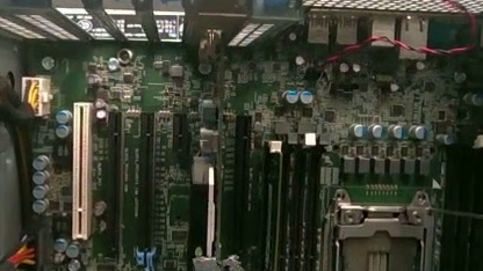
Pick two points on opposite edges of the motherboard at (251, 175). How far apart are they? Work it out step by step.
Real size ≈ 27.2 cm
Opposite edges: (33, 166), (444, 183)
Size in pixels = sqrt((444 - 33)^2 + (183 - 166)^2) = 411 px
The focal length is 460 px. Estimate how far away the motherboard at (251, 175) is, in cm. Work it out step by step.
Distance = focal length * real size / size in pixels = 460 * 27.2 / 411 = 30.4 cm
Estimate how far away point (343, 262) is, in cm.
30.5
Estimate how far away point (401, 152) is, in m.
0.304
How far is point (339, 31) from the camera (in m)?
0.283
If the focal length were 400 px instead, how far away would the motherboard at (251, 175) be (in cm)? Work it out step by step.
Distance = focal length * real size / size in pixels = 400 * 27.2 / 411 = 26.5 cm
